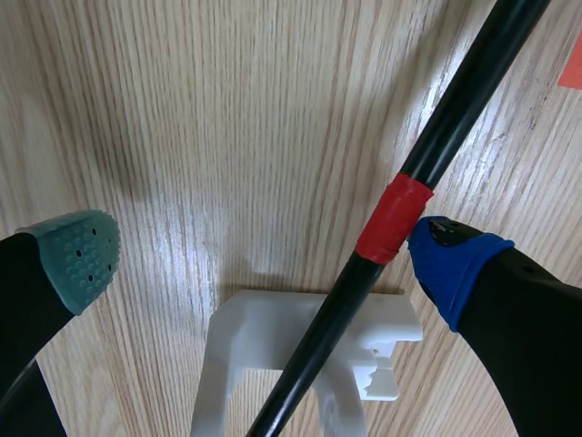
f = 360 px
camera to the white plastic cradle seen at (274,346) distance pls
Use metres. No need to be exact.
0.15 m
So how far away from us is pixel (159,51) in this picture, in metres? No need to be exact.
0.11 m
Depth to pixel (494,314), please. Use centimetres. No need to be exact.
8 cm
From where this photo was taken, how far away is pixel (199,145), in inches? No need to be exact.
5 in
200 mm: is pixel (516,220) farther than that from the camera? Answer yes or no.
no
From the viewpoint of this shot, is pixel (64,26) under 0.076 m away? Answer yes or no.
no
